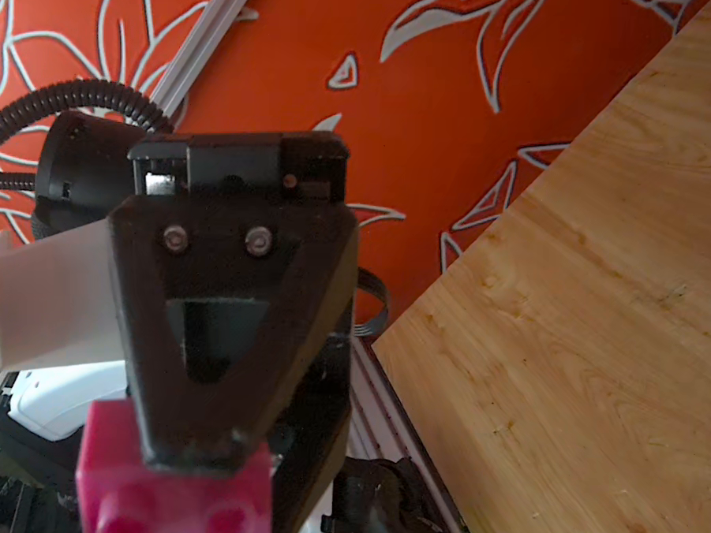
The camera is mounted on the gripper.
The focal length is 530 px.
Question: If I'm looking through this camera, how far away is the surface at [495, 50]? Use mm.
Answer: 715 mm.

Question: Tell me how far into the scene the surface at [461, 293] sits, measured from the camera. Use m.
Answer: 0.733 m.

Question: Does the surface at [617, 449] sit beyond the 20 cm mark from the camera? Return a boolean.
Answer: True

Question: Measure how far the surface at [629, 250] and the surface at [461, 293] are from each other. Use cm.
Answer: 17.9 cm.

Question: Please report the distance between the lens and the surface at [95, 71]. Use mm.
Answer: 552 mm.

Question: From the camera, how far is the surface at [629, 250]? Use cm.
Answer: 61.7 cm.

